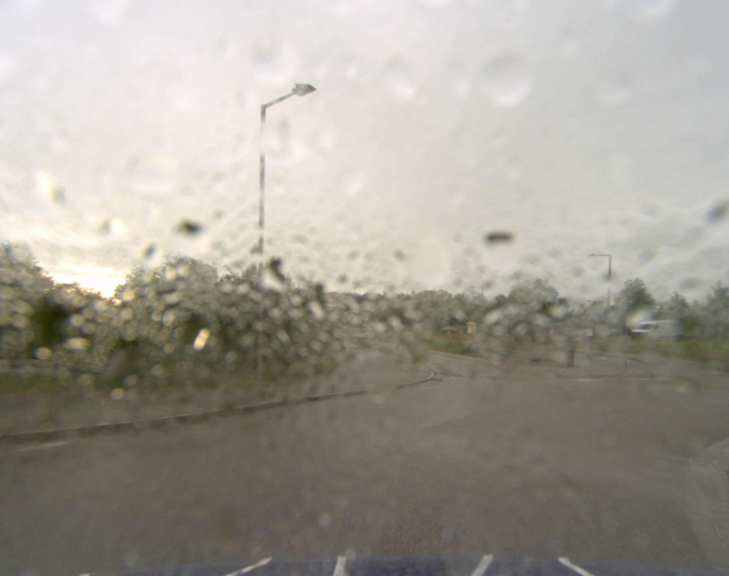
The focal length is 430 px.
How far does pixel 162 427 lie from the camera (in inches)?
294

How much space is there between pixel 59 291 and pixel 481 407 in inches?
679

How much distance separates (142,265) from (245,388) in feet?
44.6

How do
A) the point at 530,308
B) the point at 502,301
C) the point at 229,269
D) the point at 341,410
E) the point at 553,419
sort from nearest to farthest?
the point at 553,419 → the point at 341,410 → the point at 229,269 → the point at 530,308 → the point at 502,301

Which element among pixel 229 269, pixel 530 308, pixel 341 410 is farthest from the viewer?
pixel 530 308

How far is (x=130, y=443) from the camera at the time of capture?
652cm

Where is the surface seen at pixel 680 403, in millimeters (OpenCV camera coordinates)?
(7451, 2774, 10330)

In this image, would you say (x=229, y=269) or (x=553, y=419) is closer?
(x=553, y=419)

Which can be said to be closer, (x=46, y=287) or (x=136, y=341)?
(x=46, y=287)

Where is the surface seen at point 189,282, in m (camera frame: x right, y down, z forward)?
(-9.35, -0.22, 22.61)

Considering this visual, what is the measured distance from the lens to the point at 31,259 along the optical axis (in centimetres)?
1734

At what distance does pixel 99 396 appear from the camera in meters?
9.48

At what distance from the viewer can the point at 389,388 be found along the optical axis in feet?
41.9

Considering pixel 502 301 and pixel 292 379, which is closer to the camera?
pixel 292 379

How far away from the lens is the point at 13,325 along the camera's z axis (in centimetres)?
1458

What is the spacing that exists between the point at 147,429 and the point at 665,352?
106 feet

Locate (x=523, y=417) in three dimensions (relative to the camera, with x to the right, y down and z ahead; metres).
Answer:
(3.21, 2.66, 8.68)

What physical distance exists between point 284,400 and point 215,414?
88.7 inches

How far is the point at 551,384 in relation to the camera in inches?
570

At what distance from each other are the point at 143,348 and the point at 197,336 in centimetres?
288

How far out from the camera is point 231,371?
17.9 m

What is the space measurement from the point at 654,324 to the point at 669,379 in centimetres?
4063

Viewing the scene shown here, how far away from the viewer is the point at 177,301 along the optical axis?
23.8 m
